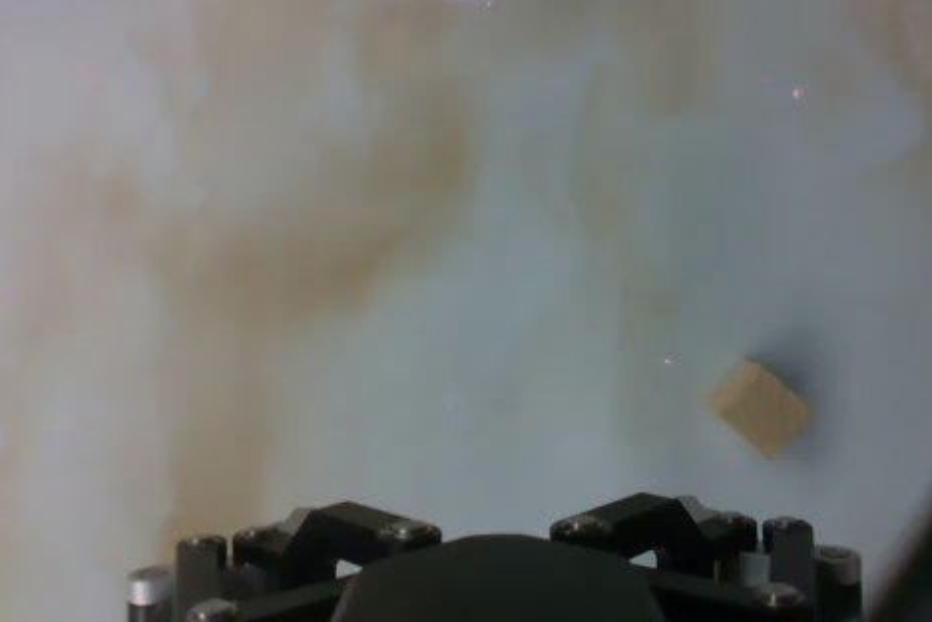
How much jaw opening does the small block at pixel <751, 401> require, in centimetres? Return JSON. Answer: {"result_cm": 3.8}
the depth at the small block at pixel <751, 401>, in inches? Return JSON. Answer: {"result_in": 15.8}
